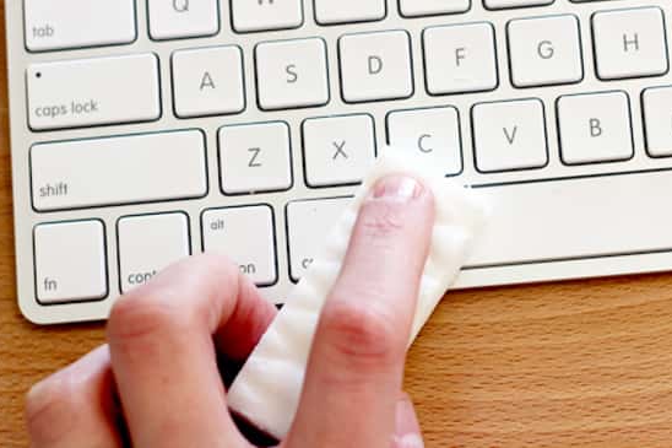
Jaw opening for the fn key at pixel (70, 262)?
~1.6 centimeters

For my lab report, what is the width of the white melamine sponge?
~2.7 centimeters

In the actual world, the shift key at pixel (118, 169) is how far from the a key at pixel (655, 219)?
~12.2 centimeters

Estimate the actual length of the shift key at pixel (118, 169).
~4.0 centimeters

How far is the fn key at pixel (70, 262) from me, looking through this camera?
~30.3 centimeters

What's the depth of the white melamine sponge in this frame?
~29.4 centimeters

